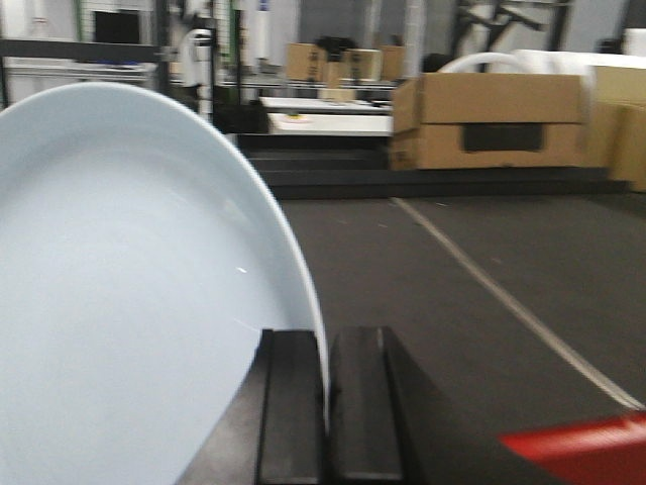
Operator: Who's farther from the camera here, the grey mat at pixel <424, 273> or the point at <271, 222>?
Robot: The grey mat at pixel <424, 273>
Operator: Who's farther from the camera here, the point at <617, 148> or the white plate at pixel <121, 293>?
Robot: The point at <617, 148>
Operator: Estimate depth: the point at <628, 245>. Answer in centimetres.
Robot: 112.8 cm
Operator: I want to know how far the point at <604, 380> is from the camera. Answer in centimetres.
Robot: 69.4 cm
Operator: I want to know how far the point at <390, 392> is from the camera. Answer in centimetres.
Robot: 9.1 cm
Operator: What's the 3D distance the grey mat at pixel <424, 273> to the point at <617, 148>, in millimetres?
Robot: 967 mm
